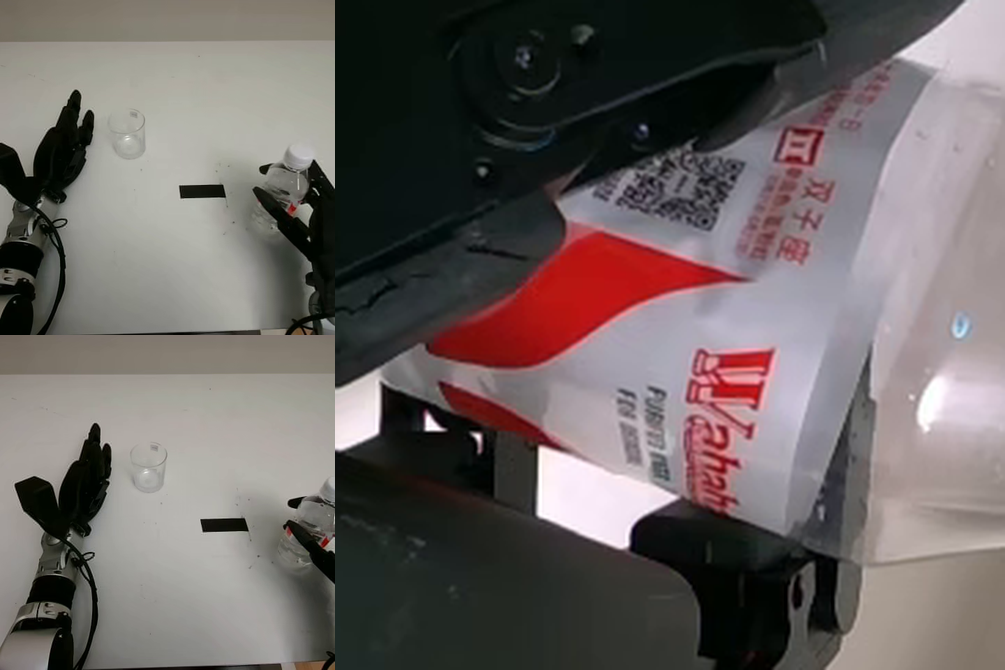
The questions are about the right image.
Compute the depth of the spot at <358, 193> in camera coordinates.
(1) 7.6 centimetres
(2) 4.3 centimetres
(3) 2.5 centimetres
1
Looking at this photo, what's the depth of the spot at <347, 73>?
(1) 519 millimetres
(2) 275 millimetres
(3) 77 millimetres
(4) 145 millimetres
3
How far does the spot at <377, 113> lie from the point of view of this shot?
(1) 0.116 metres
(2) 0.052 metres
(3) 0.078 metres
3
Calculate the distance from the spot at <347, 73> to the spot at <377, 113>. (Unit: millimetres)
4 millimetres
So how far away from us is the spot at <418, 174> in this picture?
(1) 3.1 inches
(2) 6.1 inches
1
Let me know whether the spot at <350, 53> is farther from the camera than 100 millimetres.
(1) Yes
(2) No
2
